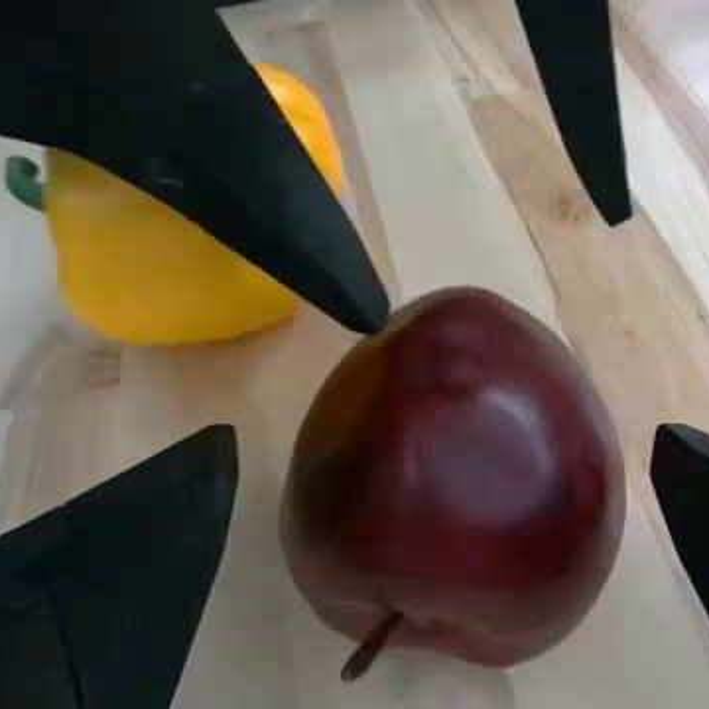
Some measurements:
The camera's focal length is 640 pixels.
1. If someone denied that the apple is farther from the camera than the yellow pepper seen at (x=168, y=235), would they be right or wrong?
right
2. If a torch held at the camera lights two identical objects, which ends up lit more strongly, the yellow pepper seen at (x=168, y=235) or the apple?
the apple
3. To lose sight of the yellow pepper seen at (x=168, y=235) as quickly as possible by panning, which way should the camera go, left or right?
right
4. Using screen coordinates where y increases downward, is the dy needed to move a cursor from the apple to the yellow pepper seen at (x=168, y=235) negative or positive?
negative
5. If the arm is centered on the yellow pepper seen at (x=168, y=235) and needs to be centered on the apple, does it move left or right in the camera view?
right
